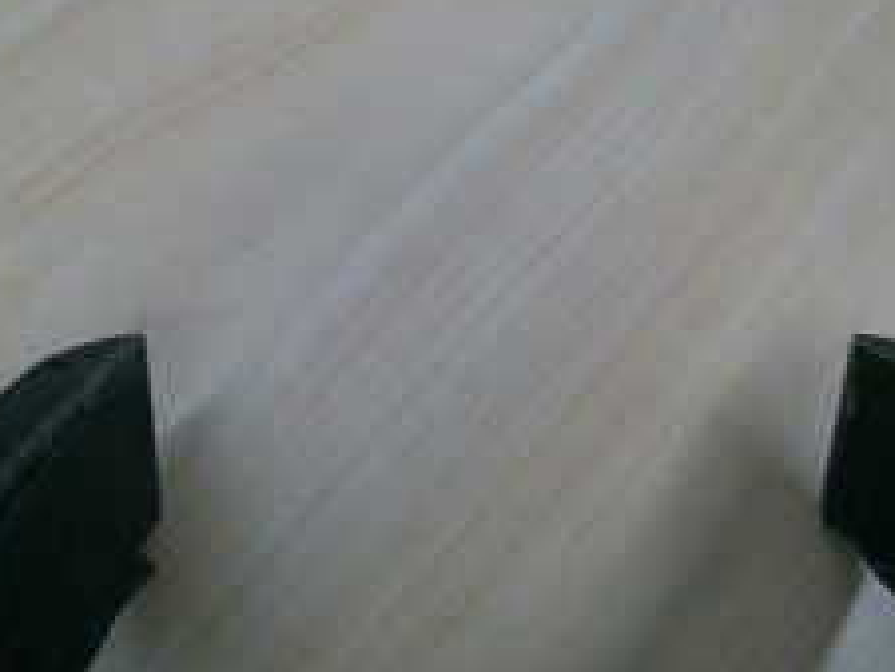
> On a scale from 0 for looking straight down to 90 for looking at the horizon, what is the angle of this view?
21 deg.
